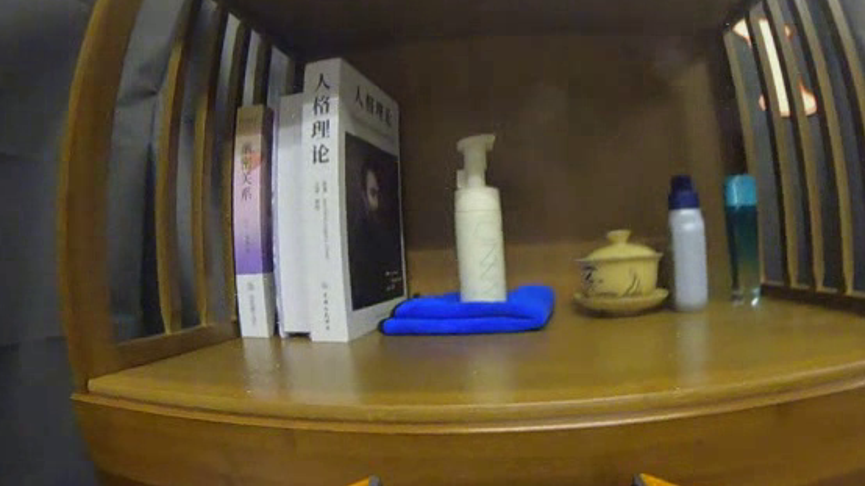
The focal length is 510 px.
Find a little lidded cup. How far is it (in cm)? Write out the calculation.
Location: (620, 271)
Endpoints: (581, 273), (659, 273)
Size in pixels = 659 − 581 = 78 px
True size ≈ 7.0 cm
Depth = focal length × true size ÷ size in pixels = 510 × 7.0 ÷ 78 = 45.8 cm
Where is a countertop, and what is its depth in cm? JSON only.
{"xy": [587, 366], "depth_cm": 26.7}
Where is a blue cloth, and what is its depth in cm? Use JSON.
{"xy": [470, 314], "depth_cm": 39.9}
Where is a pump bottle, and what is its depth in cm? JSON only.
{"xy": [478, 225], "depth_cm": 45.0}
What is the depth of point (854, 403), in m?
0.191
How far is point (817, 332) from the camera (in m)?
0.285
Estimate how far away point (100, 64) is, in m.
0.218
